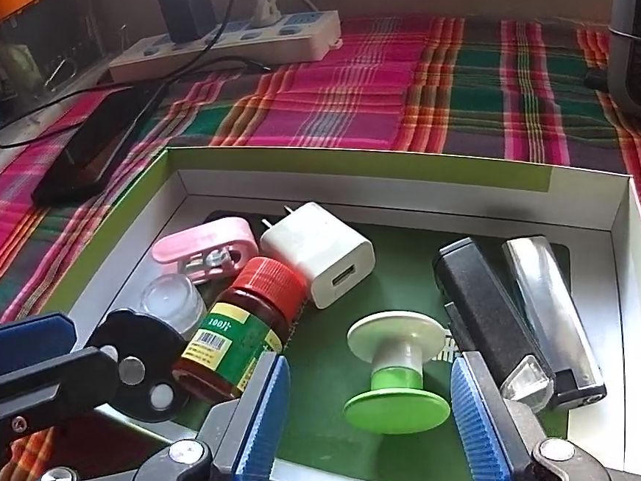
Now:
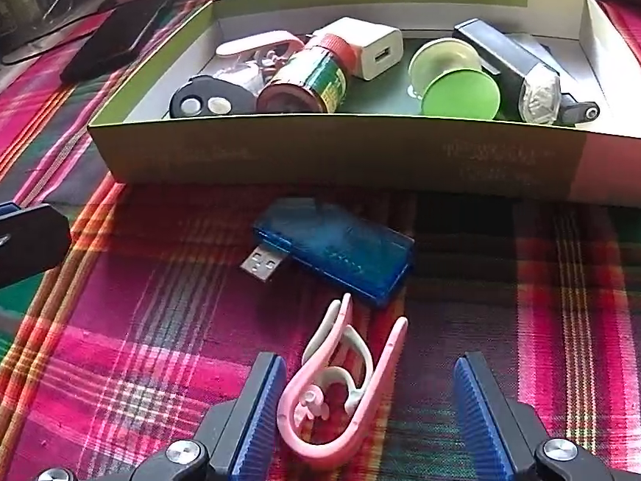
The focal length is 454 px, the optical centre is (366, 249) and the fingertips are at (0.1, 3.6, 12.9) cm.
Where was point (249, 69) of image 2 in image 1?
[184, 288]
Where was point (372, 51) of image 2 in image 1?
[329, 275]
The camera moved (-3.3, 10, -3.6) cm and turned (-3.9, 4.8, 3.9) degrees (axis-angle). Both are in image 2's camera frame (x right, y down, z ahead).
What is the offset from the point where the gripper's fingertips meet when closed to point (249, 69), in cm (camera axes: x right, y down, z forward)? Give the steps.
Same point in image 1: (184, 288)
Lens distortion: too large to triangulate
Estimated depth ~ 21.2 cm
Right of the camera ~ -5.9 cm
Down from the camera ~ -9.1 cm
From the fingertips = (right, down, depth) - fingertips = (-5.9, -9.1, 21.2) - (0.1, 3.6, 12.9) = (-6.0, -12.7, 8.3) cm
Is that point where the fingertips would close? no
